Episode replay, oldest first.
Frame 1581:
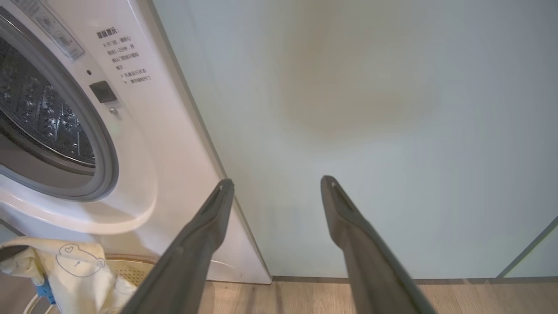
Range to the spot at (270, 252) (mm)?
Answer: About 377 mm
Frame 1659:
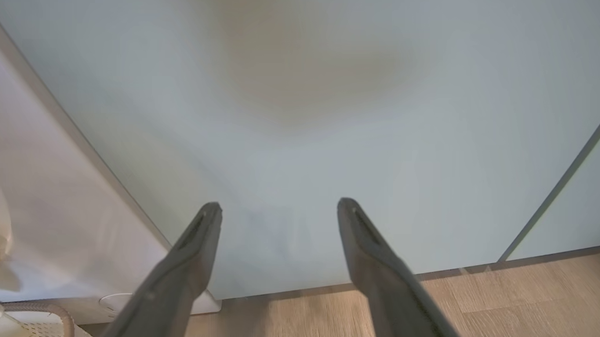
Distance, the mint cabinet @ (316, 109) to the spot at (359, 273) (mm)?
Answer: About 137 mm
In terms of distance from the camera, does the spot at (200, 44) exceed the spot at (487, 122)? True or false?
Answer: False
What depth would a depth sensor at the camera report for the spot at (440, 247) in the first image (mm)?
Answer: About 317 mm
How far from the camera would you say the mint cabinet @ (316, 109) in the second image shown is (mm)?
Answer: About 202 mm
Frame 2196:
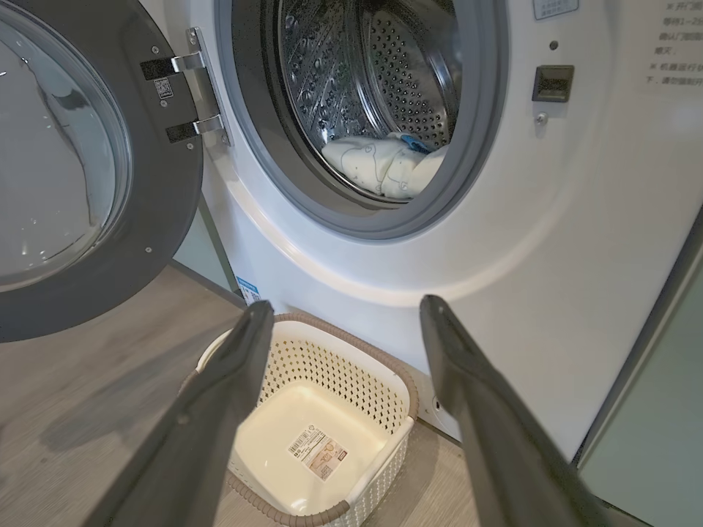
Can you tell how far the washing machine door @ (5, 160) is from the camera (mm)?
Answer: About 363 mm
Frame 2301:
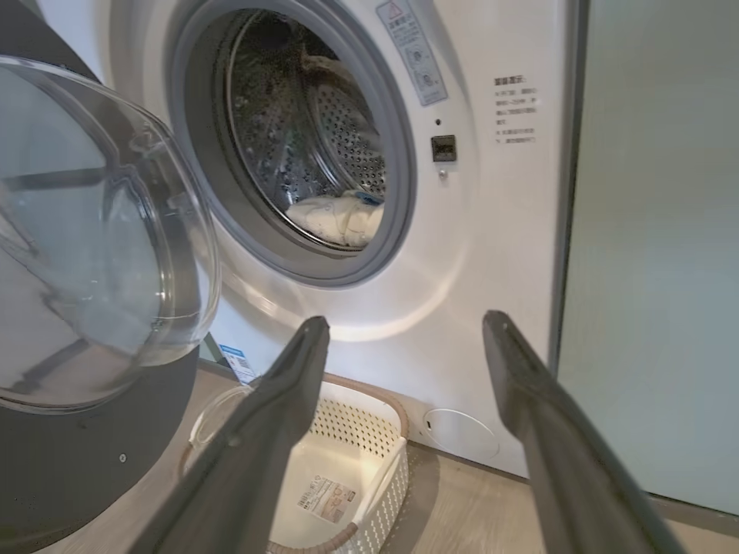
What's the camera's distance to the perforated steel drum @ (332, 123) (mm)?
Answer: About 751 mm
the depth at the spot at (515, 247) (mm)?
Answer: About 319 mm
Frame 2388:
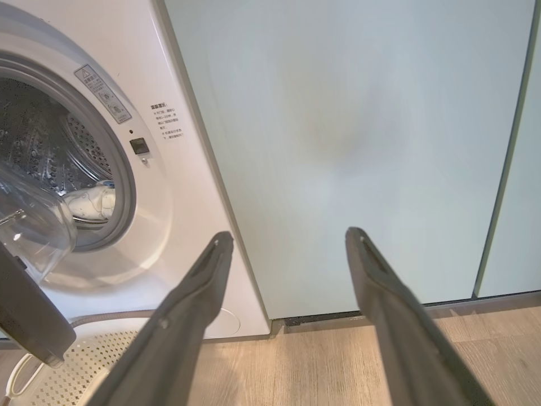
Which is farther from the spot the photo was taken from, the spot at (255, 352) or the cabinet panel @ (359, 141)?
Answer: The spot at (255, 352)
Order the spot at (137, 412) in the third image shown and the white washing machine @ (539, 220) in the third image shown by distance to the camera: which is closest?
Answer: The white washing machine @ (539, 220) in the third image shown
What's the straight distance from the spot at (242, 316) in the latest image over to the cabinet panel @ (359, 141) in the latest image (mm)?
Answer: About 427 mm
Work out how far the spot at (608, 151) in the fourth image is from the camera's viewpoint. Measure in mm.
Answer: About 244 mm
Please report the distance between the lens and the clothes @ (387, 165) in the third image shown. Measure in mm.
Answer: About 449 mm
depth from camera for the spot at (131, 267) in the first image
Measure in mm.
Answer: About 442 mm
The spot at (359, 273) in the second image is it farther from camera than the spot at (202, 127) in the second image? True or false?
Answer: False
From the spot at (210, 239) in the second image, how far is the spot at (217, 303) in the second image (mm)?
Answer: About 410 mm
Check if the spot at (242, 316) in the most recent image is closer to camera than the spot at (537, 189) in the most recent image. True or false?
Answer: False
